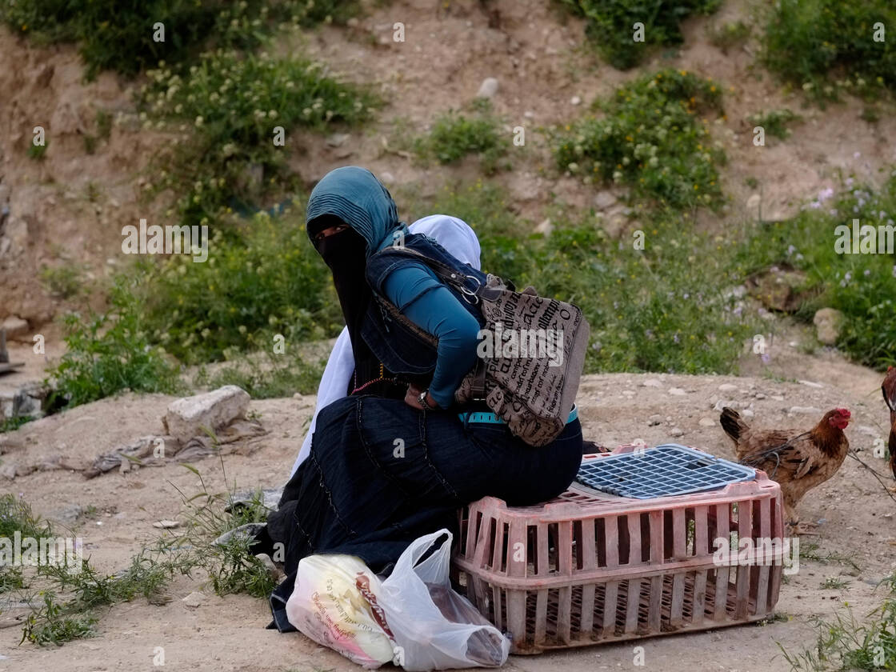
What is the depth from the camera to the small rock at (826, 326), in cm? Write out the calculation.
Edge pixels: (828, 307), (828, 345)
Physical span parallel to the image plane ≈ 27.4 cm
Span in pixels = 345 − 307 = 38 px
Focal length ≈ 1200 px
Depth = focal length × physical span / span in pixels = 1200 × 27.4 / 38 = 865.3 cm
